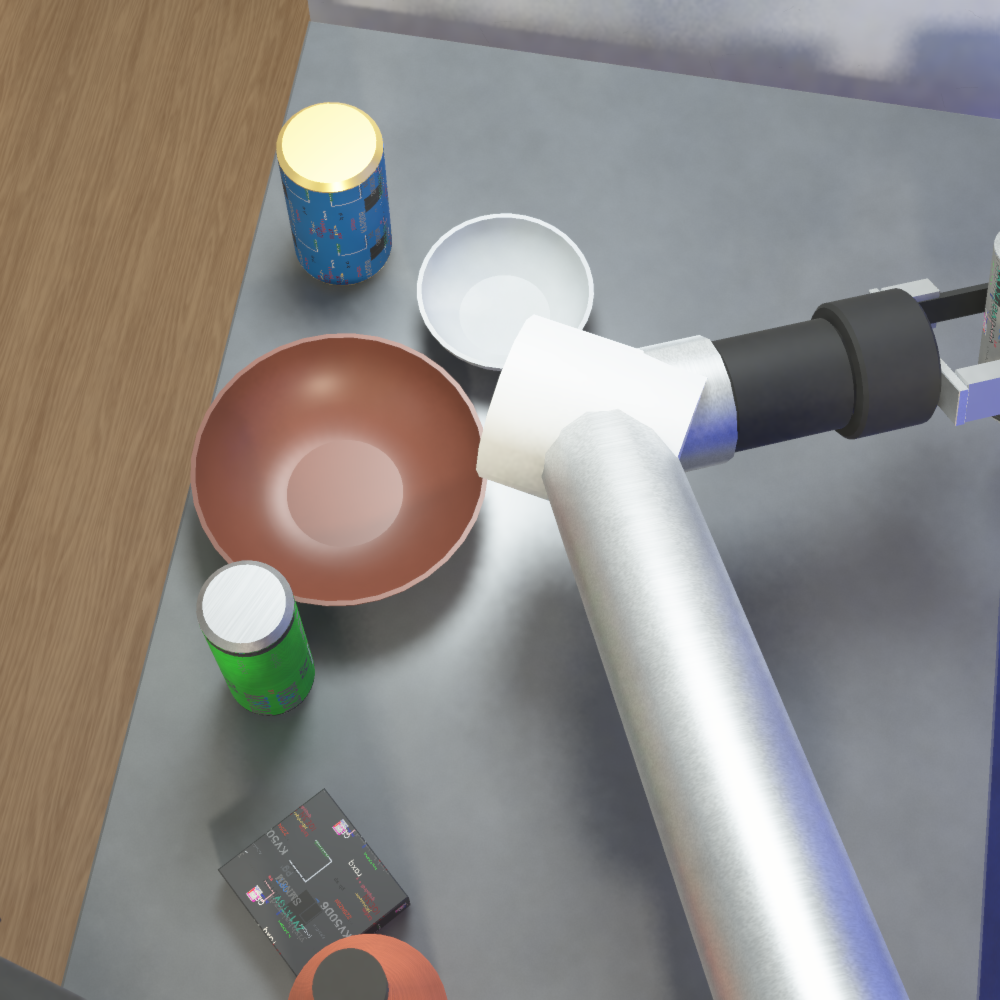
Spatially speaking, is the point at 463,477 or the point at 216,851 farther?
the point at 463,477

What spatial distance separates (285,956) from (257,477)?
30.3 cm

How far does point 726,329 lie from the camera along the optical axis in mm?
1149

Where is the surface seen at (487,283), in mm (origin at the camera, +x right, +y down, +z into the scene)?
(-8, -146, 1156)

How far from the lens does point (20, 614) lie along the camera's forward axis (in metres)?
1.952

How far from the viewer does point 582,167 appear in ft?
3.929

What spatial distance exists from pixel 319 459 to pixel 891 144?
46.2 cm

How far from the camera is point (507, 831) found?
1.018 m

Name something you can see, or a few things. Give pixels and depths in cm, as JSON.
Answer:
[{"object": "bowl", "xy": [500, 285], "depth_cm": 115.6}]

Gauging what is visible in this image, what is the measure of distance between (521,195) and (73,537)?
981 millimetres

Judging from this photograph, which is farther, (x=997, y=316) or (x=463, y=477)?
(x=463, y=477)

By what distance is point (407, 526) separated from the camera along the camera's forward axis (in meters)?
1.087

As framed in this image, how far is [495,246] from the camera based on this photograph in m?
1.152

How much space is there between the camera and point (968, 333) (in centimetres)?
115.0

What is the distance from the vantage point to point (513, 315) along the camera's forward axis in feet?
3.764

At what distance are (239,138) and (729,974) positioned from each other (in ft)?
5.641

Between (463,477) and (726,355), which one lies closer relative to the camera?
(726,355)

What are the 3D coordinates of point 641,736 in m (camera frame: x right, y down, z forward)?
(0.063, 0.105, 0.761)
